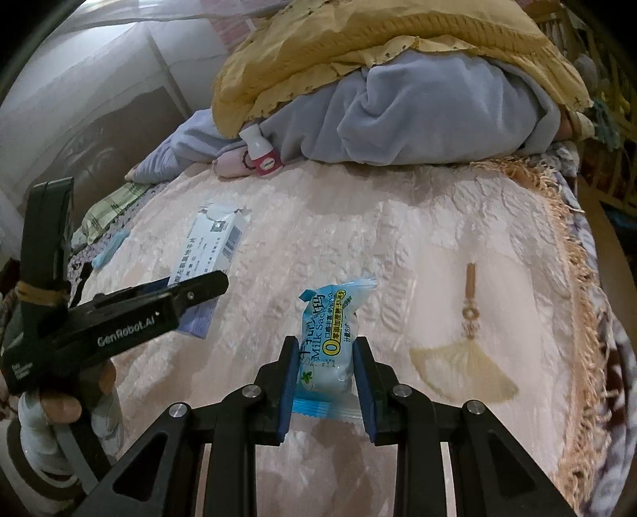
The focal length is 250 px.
<question>what's the real distance the surface at (246,177) to the surface at (524,279)
Answer in a sentence.</question>
<answer>It's about 497 millimeters.</answer>
<question>What depth does the camera see the surface at (190,140) at? Tell me briefly.</question>
<answer>Around 579 millimeters.</answer>
<question>Depth reading at the surface at (527,319)? Tell me briefly.</question>
<answer>About 115 millimeters from the camera.</answer>
<question>Can you tell me which is farther away, the surface at (469,277) or the surface at (511,386)? Tell me briefly.</question>
<answer>The surface at (469,277).</answer>
<question>Say the depth of the surface at (478,440). Answer in a sentence.</question>
<answer>The camera is 48 millimeters from the surface at (478,440).</answer>
<question>Range to the surface at (246,177)? Tell me briefly.</question>
<answer>Depth: 463 millimeters.</answer>
<question>what is distance between the surface at (478,440) and the surface at (469,277)
Answer in a sentence.</question>
<answer>It's about 133 millimeters.</answer>
